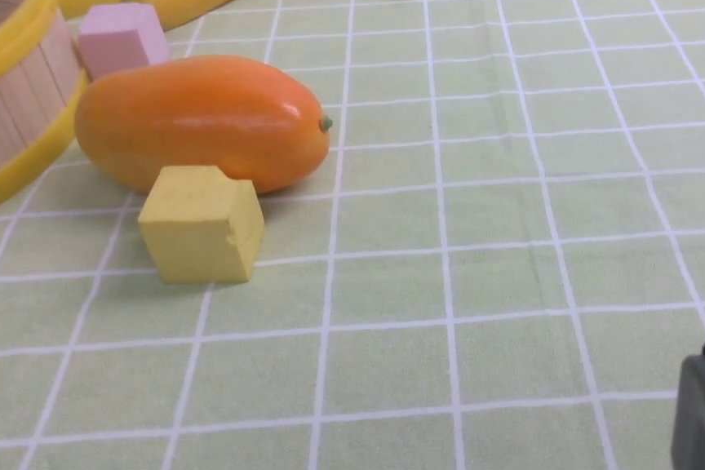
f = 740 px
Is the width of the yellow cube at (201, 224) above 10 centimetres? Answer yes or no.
No
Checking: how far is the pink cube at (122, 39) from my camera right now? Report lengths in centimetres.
41.0 centimetres
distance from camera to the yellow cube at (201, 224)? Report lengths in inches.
11.6 inches
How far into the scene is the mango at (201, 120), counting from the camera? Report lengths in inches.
12.5 inches
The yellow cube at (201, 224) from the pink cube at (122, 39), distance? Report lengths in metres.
0.176 metres
